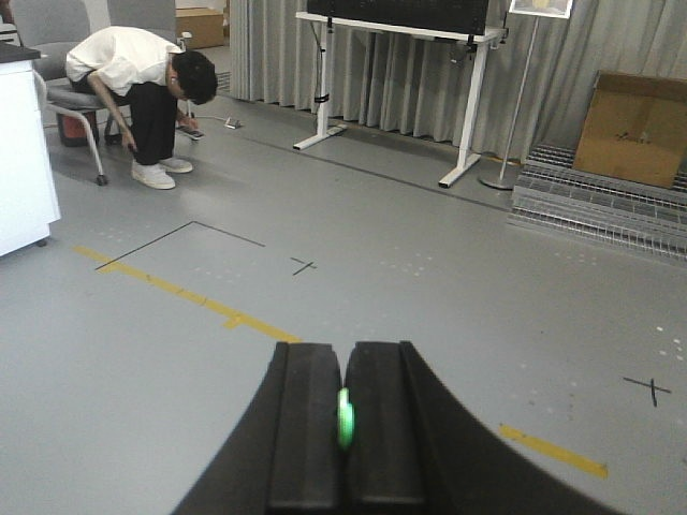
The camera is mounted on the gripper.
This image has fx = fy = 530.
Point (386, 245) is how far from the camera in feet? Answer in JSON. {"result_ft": 8}
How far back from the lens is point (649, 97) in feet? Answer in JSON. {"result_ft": 8}
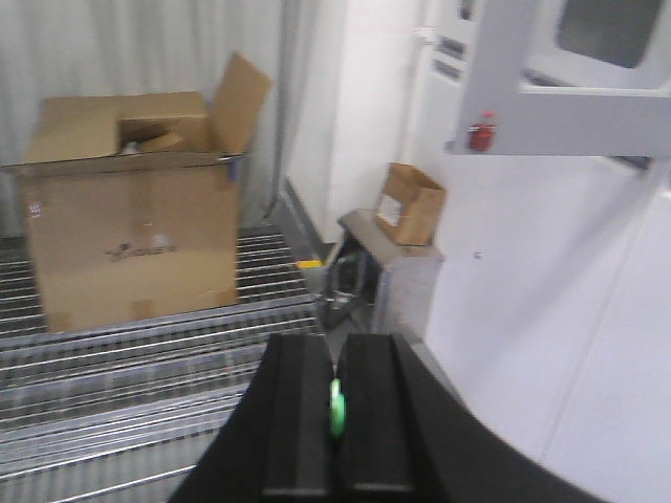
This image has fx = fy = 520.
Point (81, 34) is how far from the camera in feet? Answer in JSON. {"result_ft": 5}
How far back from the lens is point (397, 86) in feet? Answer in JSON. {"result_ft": 6}
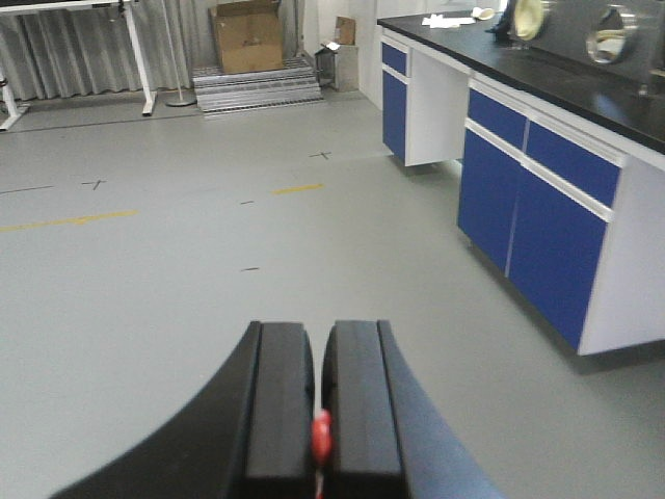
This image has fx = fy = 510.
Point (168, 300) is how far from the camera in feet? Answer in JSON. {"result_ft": 6}
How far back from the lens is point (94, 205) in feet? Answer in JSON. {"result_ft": 8}
